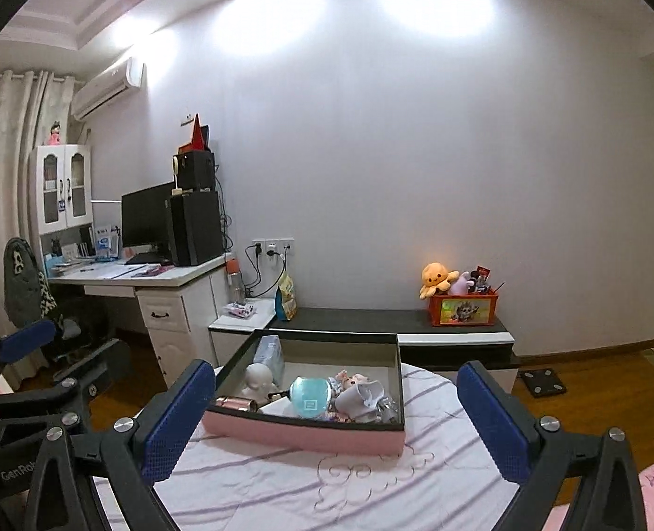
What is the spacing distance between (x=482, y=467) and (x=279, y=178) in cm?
145.6

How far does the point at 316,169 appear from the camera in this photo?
1.406 meters

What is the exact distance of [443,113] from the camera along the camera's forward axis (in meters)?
1.224

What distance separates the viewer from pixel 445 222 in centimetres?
134.5

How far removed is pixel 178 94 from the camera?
4.740 feet

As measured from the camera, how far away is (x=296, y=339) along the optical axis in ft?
1.723

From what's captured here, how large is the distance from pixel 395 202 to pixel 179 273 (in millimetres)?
1062

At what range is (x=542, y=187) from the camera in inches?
46.78

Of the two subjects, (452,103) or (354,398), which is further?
(452,103)

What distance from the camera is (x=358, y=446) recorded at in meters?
0.294

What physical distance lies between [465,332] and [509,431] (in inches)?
49.61

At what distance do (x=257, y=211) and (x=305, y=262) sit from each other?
37.8cm

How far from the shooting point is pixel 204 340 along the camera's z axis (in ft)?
4.137

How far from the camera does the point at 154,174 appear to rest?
1.591 metres

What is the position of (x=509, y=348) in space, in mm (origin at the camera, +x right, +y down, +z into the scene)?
(807, 357, 1063)

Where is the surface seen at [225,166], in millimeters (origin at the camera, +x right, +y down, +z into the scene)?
(-569, -556, 1490)

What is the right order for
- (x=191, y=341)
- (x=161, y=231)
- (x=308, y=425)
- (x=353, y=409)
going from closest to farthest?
(x=308, y=425), (x=353, y=409), (x=191, y=341), (x=161, y=231)

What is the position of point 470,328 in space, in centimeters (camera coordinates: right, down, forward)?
(66.3, 28.5, 120.1)

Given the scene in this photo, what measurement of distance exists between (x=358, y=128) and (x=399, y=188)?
0.362 m

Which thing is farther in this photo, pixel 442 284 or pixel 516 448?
pixel 442 284

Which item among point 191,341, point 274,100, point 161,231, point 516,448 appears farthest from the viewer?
point 161,231

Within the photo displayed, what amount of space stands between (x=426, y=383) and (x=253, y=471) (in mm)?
298

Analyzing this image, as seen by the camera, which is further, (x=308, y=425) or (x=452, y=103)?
(x=452, y=103)
